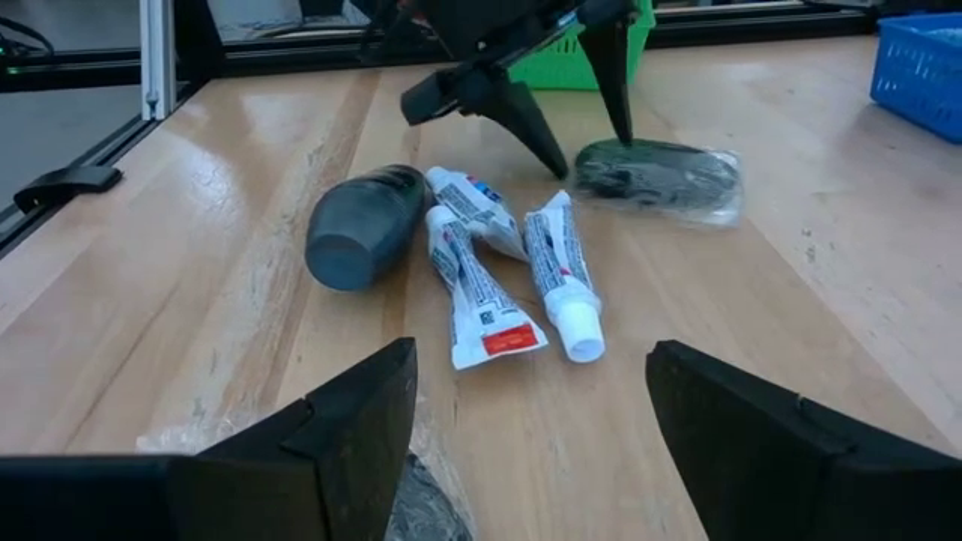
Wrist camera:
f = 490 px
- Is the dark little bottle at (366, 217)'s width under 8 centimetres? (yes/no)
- yes
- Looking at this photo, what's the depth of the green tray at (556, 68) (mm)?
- roughly 411 millimetres
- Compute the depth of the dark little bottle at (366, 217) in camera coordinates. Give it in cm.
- roughly 21.4 centimetres
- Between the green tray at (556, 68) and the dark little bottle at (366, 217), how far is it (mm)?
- roughly 272 millimetres
